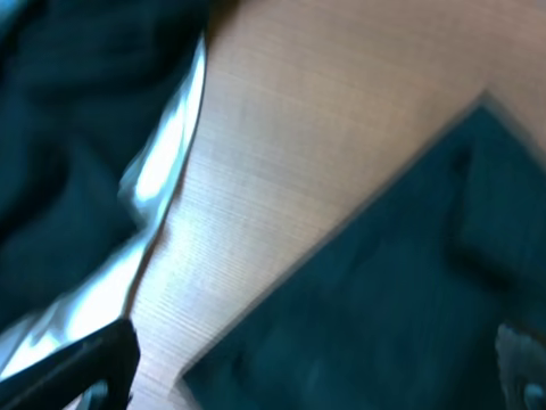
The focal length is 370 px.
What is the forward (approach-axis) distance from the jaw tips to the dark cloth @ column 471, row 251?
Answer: 0.133 metres
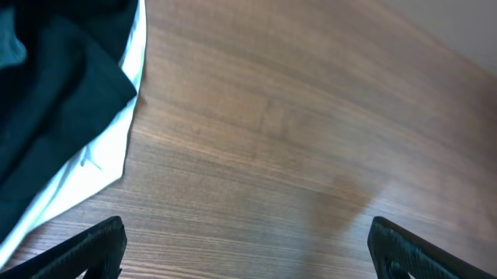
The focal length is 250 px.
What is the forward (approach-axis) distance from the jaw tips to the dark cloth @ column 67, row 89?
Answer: 0.146 metres
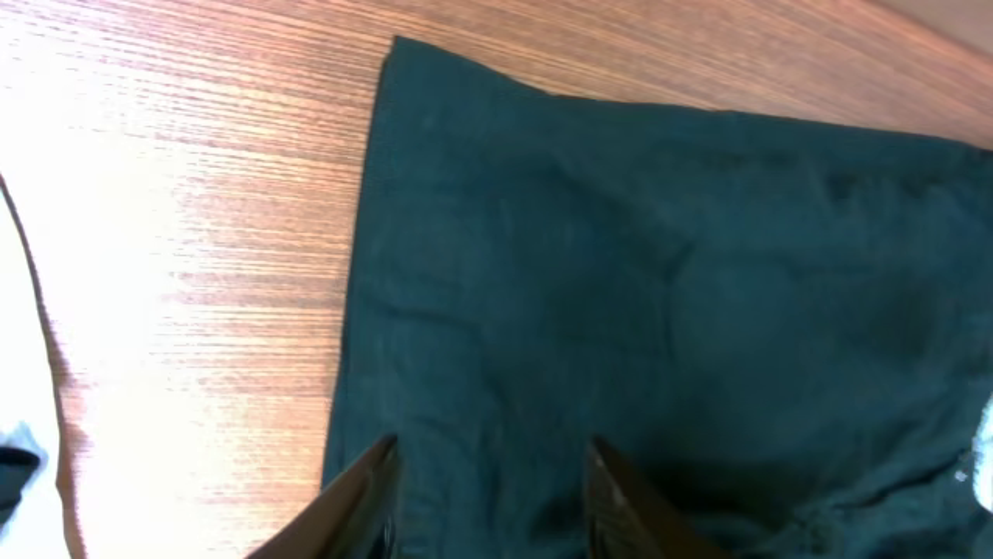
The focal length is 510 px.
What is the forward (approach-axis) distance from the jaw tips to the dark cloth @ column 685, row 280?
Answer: 0.204 metres
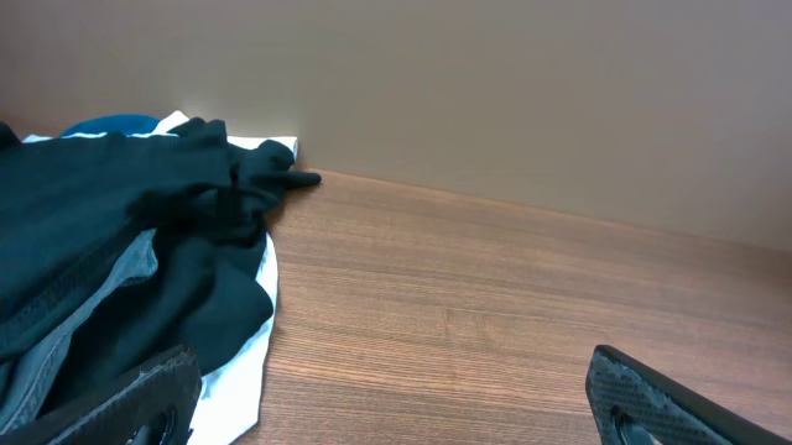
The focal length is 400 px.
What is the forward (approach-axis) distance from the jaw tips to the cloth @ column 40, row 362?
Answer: 0.084 metres
